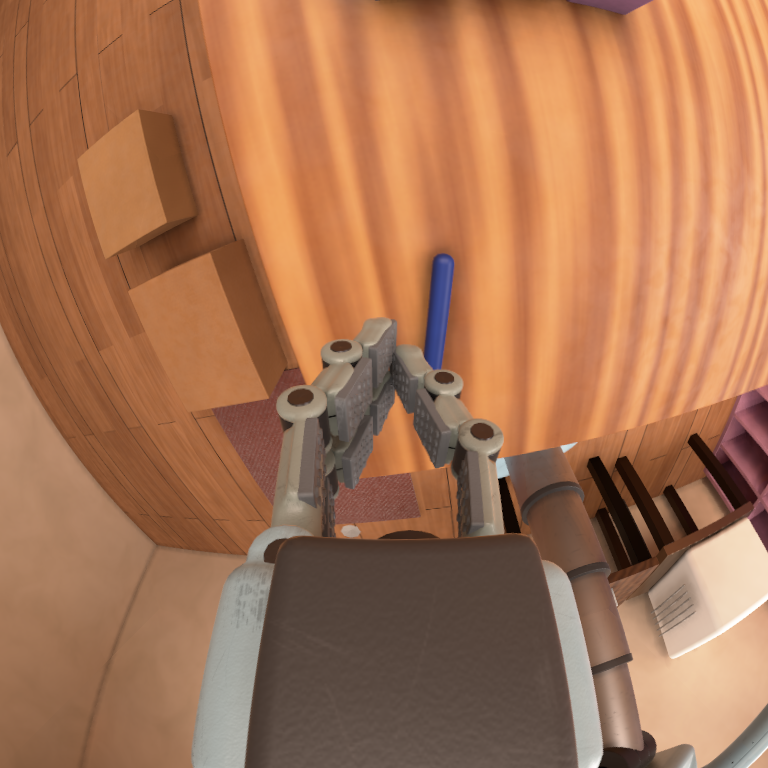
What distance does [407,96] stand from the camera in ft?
0.476

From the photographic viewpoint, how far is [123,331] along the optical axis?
107.6 centimetres

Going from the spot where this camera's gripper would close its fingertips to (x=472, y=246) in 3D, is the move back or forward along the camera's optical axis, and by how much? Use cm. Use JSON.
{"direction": "forward", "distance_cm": 5.1}

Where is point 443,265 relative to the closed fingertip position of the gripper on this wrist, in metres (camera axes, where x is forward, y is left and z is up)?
(0.046, -0.032, 0.066)

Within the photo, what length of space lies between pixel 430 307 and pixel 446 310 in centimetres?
1.1

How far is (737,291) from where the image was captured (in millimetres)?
184

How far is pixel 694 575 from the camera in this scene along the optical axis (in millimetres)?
769

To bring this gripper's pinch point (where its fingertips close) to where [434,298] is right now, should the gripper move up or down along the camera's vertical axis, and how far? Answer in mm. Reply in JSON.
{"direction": "up", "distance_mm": 48}

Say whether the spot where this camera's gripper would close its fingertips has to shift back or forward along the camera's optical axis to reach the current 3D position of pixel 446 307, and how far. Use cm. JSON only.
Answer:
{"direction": "forward", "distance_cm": 6.1}

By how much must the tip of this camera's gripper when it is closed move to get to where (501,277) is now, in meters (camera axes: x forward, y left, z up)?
(0.061, -0.075, 0.066)

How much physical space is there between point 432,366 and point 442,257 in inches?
2.99

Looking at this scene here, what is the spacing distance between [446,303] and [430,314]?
0.013m

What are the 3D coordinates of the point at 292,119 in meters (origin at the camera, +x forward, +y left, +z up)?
(0.153, 0.056, 0.162)

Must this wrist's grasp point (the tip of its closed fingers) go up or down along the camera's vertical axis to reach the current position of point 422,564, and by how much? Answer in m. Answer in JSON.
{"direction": "down", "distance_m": 0.025}

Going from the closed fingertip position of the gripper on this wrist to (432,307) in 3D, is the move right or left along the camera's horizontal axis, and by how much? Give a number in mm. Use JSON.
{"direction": "right", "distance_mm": 27}

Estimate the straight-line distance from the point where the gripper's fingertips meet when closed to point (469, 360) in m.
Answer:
0.114

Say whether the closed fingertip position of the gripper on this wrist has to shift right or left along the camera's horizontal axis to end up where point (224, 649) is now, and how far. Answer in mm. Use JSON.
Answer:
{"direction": "left", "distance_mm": 29}

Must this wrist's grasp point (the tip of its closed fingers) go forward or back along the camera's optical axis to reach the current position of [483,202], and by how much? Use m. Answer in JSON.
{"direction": "forward", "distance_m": 0.035}

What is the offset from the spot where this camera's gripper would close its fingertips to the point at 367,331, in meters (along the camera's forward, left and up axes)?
(-0.018, 0.010, 0.014)

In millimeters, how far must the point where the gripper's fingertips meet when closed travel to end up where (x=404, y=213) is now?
108
